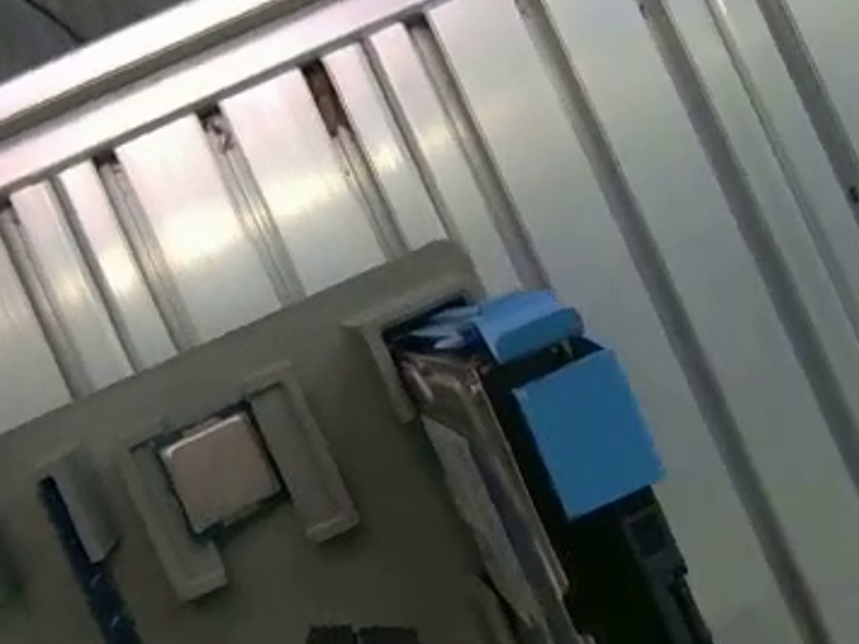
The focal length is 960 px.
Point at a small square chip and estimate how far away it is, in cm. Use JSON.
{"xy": [223, 473], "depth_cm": 31.7}
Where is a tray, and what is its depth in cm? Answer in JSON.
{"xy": [329, 341], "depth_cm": 32.7}
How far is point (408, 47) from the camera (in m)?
0.34
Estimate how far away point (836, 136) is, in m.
0.34
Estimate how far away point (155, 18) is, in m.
0.34
